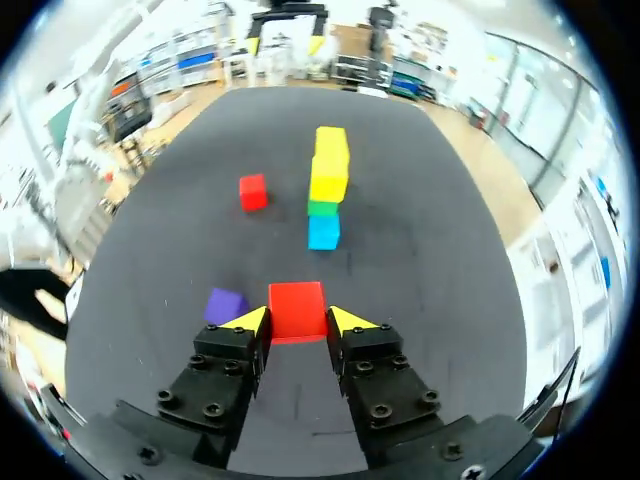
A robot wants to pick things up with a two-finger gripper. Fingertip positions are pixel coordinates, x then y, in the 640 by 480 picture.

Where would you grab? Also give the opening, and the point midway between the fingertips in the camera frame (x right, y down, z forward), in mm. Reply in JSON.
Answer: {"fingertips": [[304, 166], [353, 172]], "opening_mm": 54, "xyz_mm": [25, -69, 223]}

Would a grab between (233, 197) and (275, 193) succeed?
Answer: Yes

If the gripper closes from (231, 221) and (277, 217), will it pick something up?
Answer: No

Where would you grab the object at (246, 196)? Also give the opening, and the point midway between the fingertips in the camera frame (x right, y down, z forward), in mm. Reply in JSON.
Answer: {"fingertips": [[235, 200], [273, 194]], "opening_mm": 52, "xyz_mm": [-68, -46, 270]}

